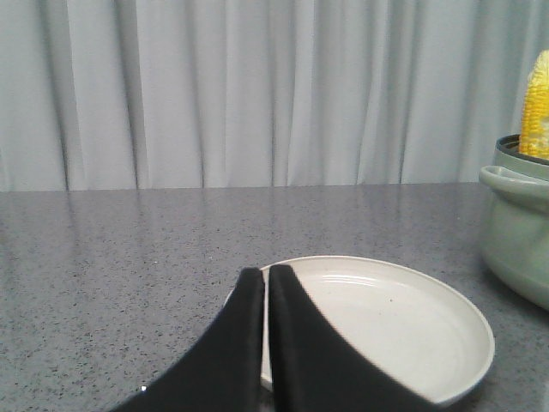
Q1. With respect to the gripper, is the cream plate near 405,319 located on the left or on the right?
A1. right

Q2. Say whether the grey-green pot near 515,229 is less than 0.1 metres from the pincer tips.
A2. nope

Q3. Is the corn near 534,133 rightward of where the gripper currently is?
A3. yep

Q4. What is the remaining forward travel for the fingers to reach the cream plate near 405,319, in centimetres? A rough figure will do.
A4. about 19 centimetres

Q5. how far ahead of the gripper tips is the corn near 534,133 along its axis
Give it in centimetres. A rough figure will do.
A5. about 28 centimetres

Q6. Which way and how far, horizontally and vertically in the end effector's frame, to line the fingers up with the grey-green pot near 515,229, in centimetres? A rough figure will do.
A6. 22 centimetres to the right, then 10 centimetres down

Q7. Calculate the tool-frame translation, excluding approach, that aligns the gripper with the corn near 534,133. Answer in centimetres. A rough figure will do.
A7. 25 centimetres to the right, then 3 centimetres down

